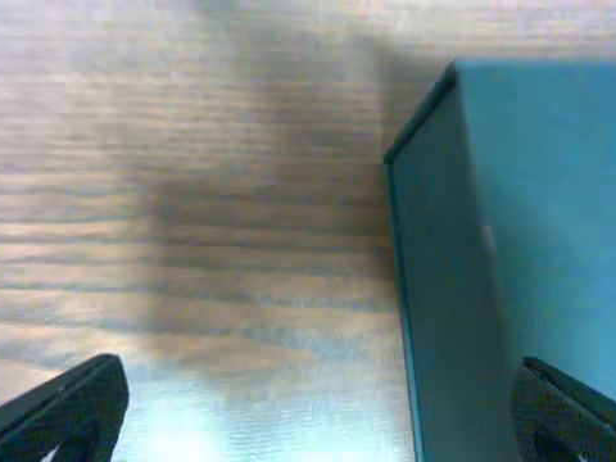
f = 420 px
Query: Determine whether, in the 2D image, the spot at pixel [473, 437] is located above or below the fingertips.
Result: below
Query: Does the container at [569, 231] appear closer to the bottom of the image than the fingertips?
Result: no
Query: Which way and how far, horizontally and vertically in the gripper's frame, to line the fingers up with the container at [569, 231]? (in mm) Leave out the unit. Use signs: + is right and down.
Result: (+70, -23)
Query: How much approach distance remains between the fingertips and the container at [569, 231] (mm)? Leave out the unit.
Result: 30
